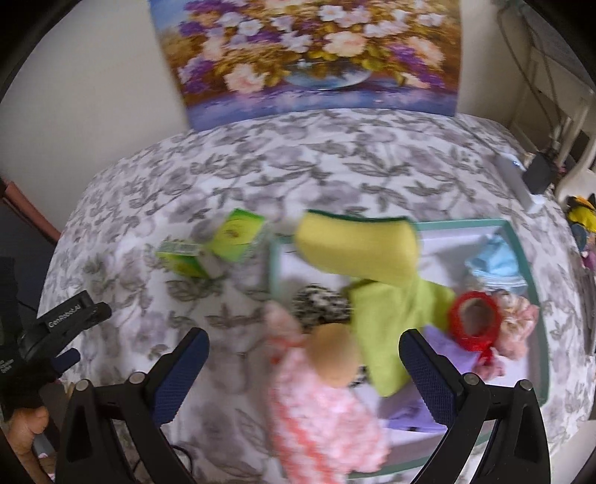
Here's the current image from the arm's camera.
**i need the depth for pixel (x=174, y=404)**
From the lens, pixel (x=174, y=404) is about 66 millimeters away.

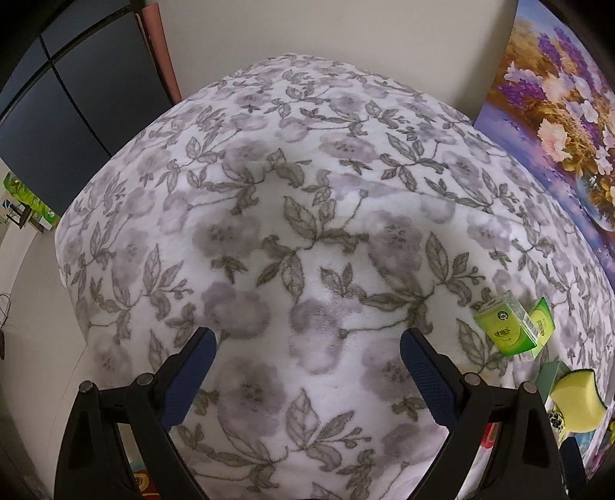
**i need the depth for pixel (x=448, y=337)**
From the lens, pixel (x=448, y=337) is about 184 millimeters away.

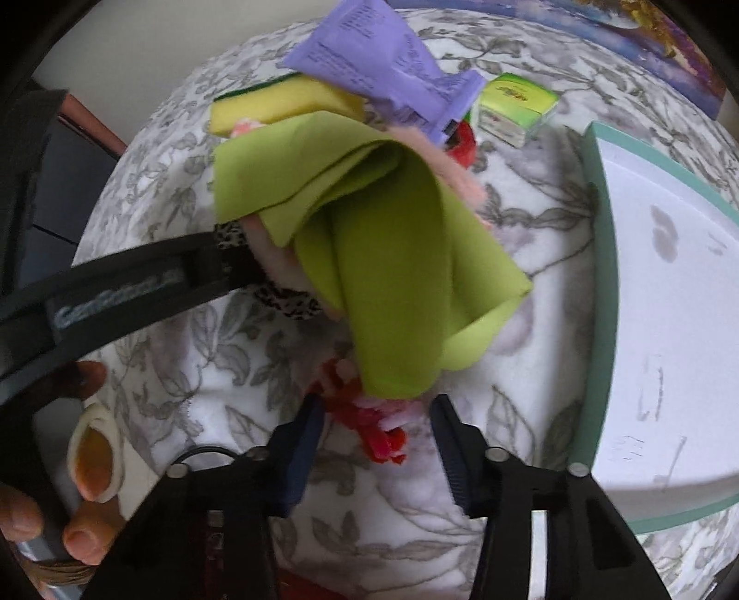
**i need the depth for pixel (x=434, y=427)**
From the lens, pixel (x=434, y=427) is about 110 millimeters away.

